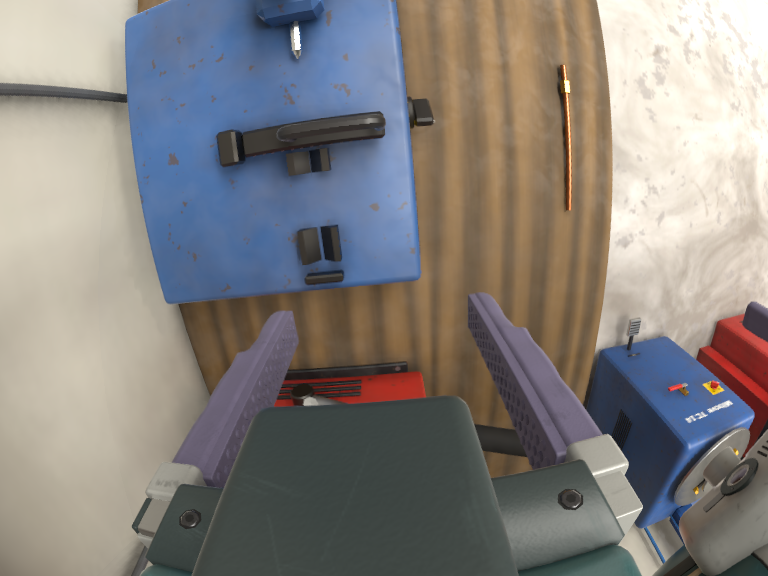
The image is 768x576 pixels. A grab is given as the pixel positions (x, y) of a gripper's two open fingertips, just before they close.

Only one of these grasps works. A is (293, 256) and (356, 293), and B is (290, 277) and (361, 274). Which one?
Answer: B

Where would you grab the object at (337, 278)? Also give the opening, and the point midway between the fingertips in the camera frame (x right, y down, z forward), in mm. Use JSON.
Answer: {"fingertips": [[323, 260], [327, 289]], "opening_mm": 31, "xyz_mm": [-61, -13, 372]}

